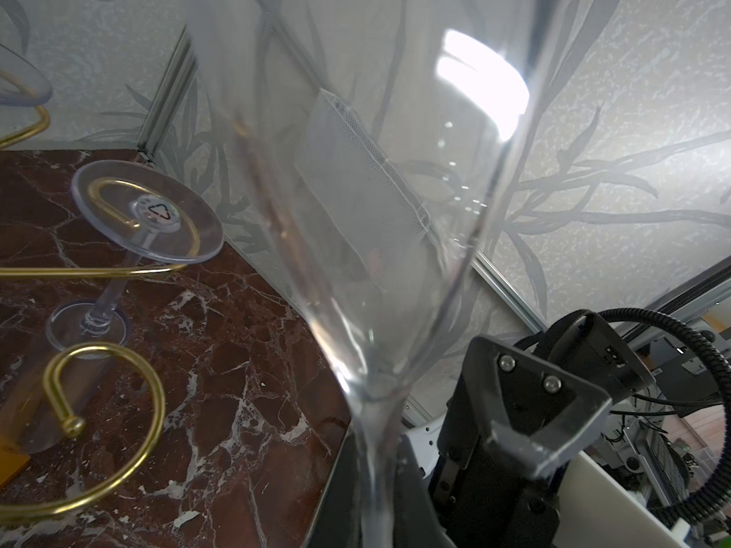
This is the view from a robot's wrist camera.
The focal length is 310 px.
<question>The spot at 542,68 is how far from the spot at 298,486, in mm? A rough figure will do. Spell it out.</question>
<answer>Seven hundred sixty-five millimetres.</answer>
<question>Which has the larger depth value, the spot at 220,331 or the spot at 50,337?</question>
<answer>The spot at 220,331.</answer>
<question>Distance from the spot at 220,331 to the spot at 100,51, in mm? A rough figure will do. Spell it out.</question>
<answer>Four hundred ninety-six millimetres.</answer>
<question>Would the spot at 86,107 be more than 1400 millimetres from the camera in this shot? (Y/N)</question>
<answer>N.</answer>
